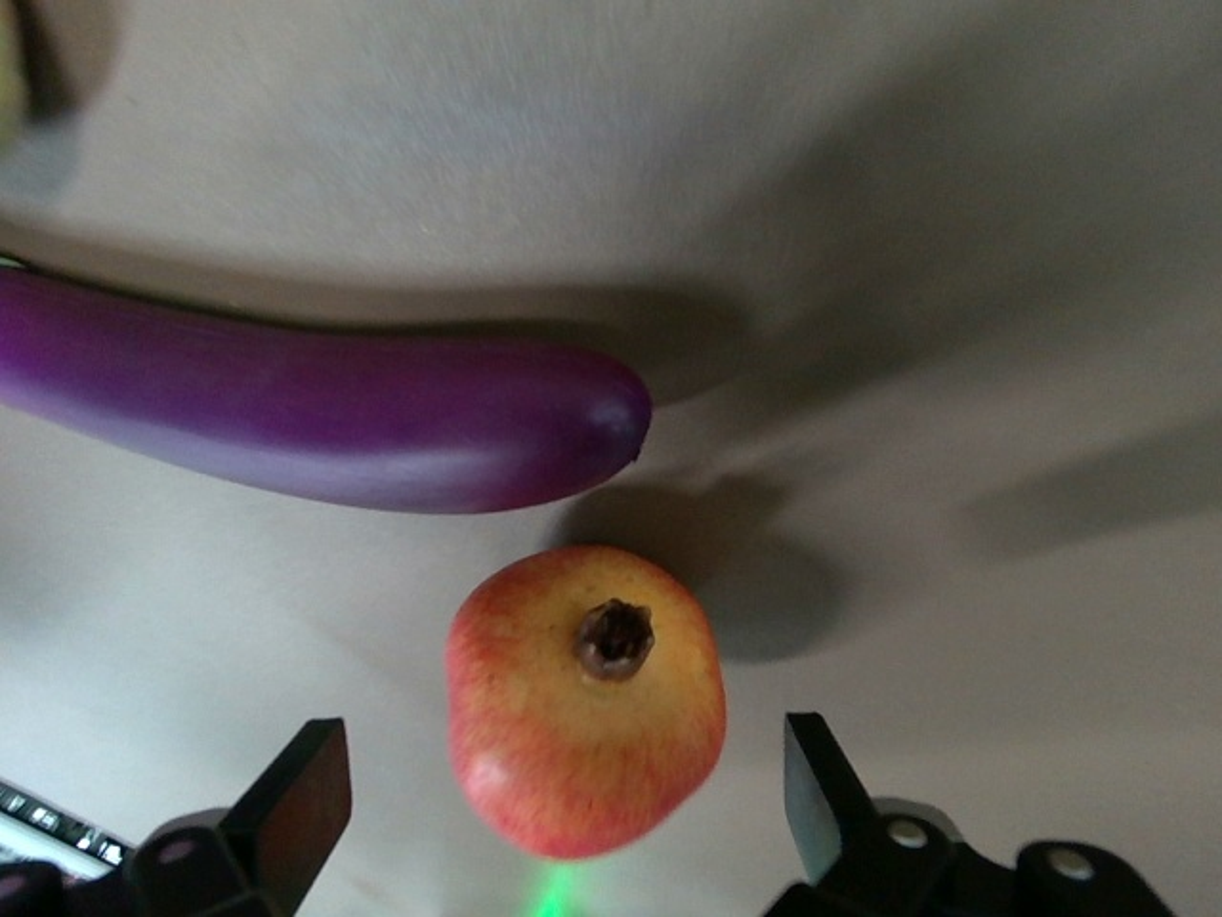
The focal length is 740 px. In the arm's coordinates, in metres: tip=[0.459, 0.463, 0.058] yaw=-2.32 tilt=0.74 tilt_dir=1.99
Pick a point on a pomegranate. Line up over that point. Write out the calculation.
Pomegranate: at (587, 698)
Spot straight below the gripper: (567, 730)
Offset right in the image ≈ 0.002 m
Offset up in the image ≈ 0.003 m
Image right, in the arm's axes = (cos(yaw), sin(yaw)) = (cos(-2.32), sin(-2.32)) = (-0.681, -0.732)
Image up, in the arm's axes = (-sin(yaw), cos(yaw)) = (0.732, -0.681)
Move = offset right × image right + offset up × image up = 0.002 × (-0.681, -0.732) + 0.003 × (0.732, -0.681) = (0.001, -0.004) m
Target = tip + move = (0.459, 0.463) + (0.001, -0.004) = (0.460, 0.459) m
Length of the move = √(0.001² + (-0.004)²) = 0.004 m
Lined up to begin with (within 0.02 m)? 0.004 < 0.02, so yes
